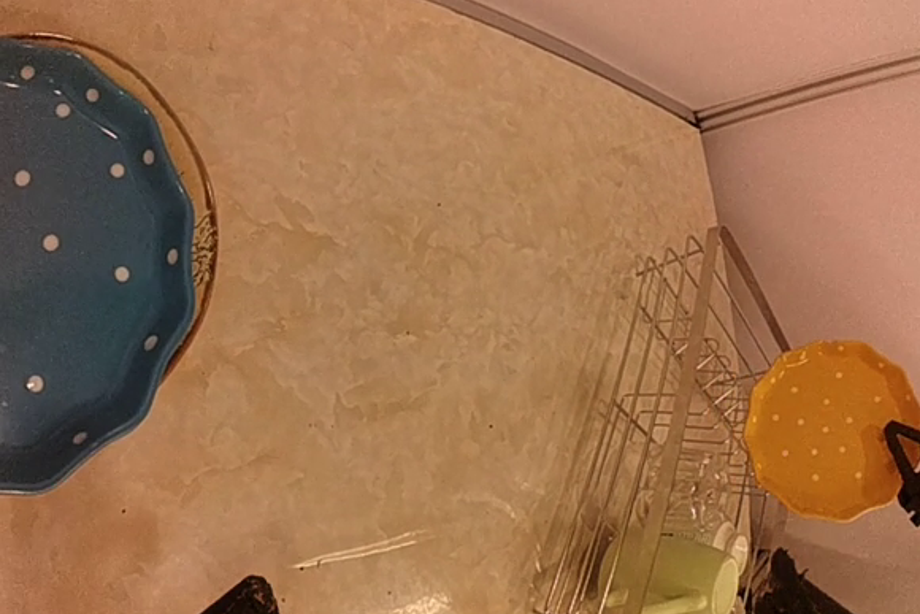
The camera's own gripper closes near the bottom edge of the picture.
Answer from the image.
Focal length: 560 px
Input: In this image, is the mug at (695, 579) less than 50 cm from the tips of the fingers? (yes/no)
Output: yes
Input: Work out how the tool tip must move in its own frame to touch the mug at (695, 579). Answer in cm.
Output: 14.6 cm to the right, 26.2 cm down, 20.6 cm forward
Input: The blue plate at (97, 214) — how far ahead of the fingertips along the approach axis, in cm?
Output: around 14.2 cm
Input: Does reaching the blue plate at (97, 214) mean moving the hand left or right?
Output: left
